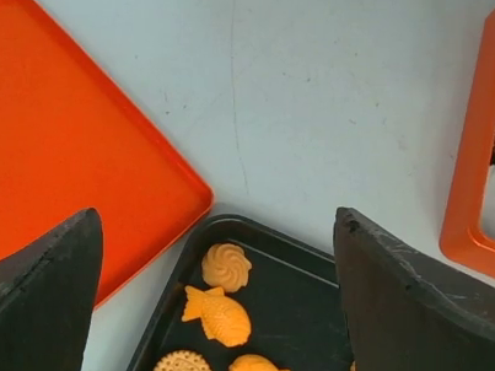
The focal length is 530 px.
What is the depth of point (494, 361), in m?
0.062
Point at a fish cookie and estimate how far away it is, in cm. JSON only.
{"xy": [219, 316], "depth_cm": 41.9}
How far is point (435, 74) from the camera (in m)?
0.572
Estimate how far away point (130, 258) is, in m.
0.445
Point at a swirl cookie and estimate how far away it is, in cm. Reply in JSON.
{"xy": [226, 264], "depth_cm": 44.1}
